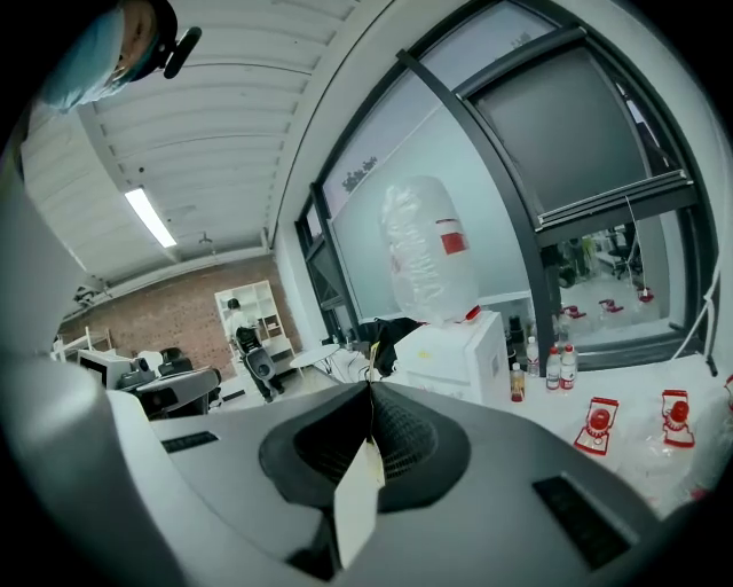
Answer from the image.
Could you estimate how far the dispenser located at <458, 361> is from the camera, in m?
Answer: 0.47
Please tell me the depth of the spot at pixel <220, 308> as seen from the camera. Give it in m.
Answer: 3.01
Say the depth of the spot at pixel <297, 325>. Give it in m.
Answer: 3.73
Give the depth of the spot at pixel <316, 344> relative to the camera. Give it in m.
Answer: 3.01
